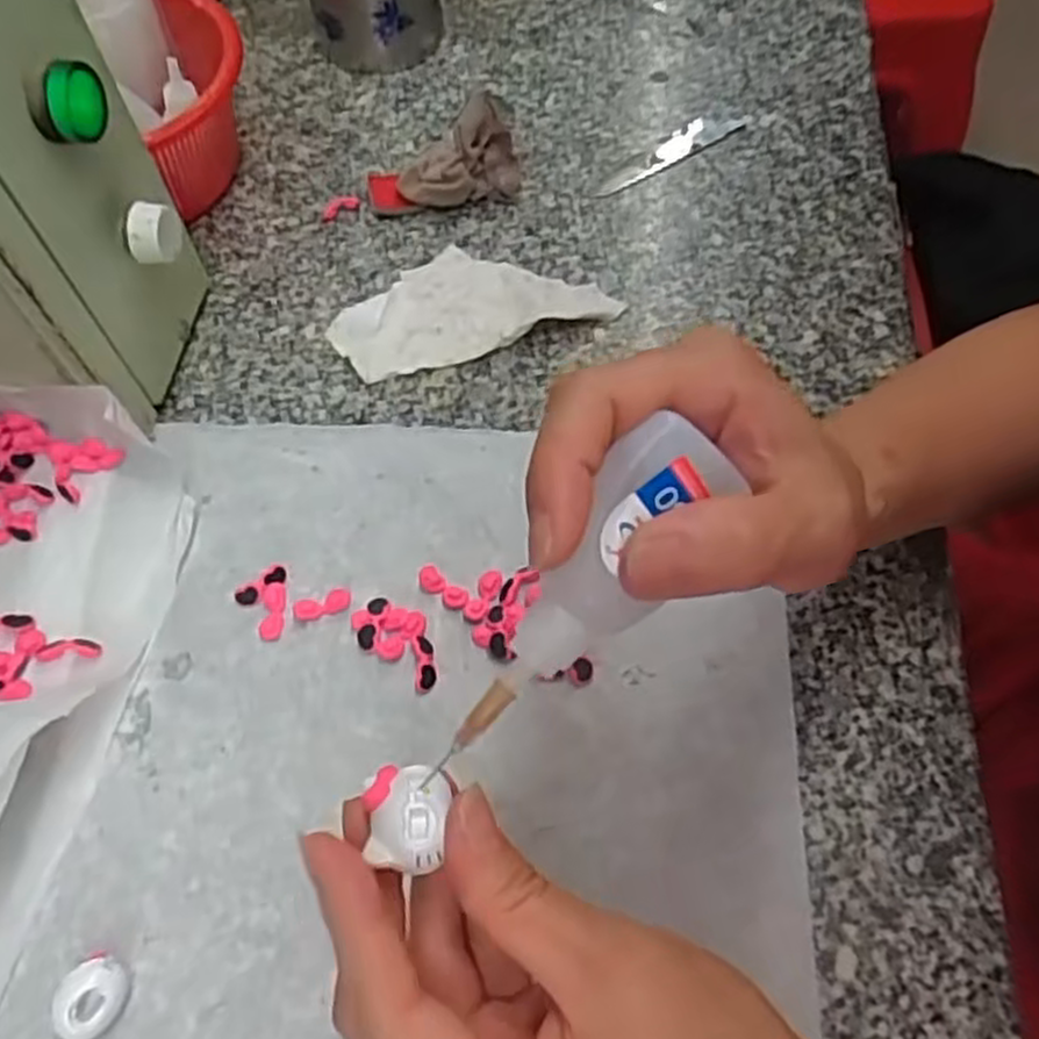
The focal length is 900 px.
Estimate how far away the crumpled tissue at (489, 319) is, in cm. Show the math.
Edge pixels: (343, 356), (593, 284)
Real size across the line of sight ~ 13.3 cm
Size in pixels = sqrt((593 - 343)**2 + (356 - 284)**2) = 260 px
Depth = focal length * real size / size in pixels = 900 * 13.3 / 260 = 46.0 cm
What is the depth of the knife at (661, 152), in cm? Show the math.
Edge pixels: (593, 196), (745, 116)
Real size across the line of sight ~ 9.8 cm
Size in pixels = sqrt((745 - 593)**2 + (196 - 116)**2) = 172 px
Depth = focal length * real size / size in pixels = 900 * 9.8 / 172 = 51.3 cm
